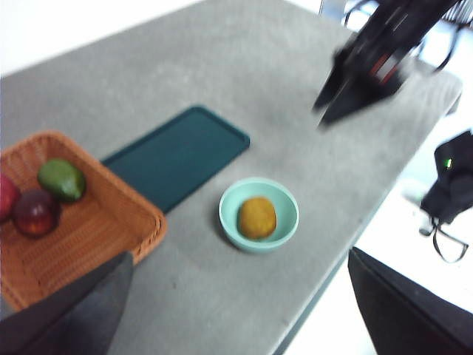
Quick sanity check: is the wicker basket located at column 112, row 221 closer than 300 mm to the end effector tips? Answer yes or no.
no
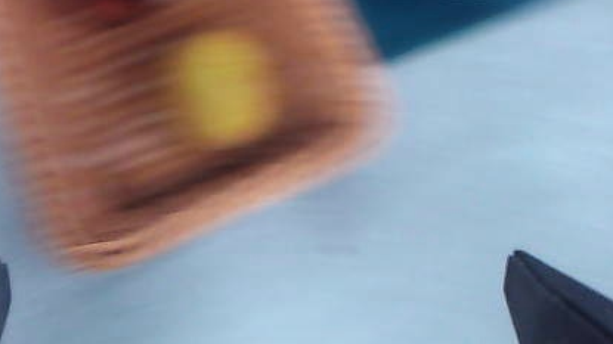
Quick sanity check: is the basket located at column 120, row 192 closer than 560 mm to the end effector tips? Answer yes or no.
yes
